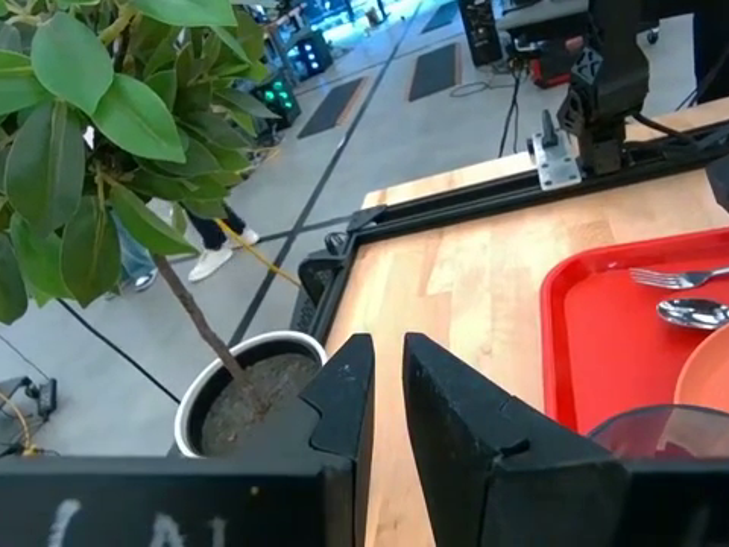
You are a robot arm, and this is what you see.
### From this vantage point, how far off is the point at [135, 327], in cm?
about 275.5 cm

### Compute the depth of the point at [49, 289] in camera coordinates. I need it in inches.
about 8.5 in

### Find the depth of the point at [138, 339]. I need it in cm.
about 262.4 cm

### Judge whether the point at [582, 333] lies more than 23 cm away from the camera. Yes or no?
yes

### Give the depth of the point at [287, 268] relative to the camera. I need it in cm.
about 263.8 cm

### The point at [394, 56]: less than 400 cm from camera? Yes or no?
no

